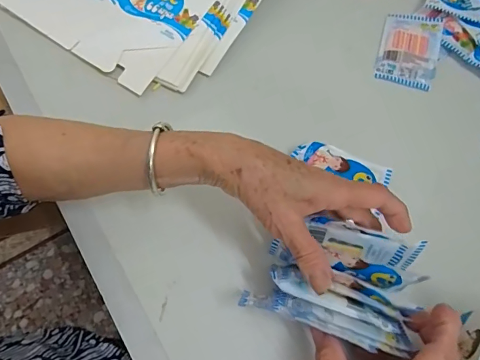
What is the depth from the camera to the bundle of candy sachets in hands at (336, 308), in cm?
33.9
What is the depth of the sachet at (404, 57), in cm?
48.9
